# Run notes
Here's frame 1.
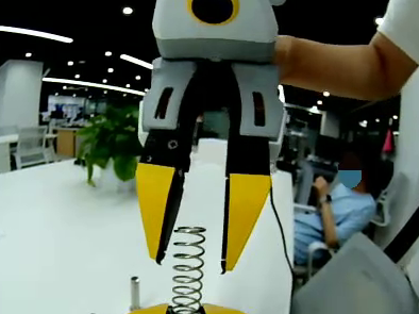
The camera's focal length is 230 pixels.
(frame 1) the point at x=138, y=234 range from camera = 46.4 centimeters
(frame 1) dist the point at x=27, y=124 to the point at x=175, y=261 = 571.1 centimeters
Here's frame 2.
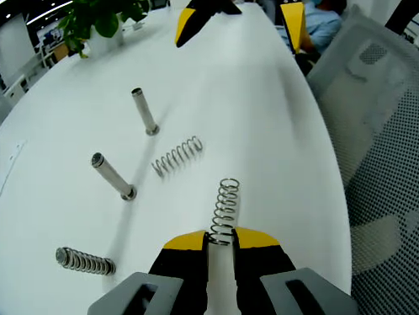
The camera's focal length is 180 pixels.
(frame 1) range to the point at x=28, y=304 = 18.6 centimeters
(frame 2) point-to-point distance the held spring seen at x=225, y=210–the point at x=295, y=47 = 14.5 centimeters
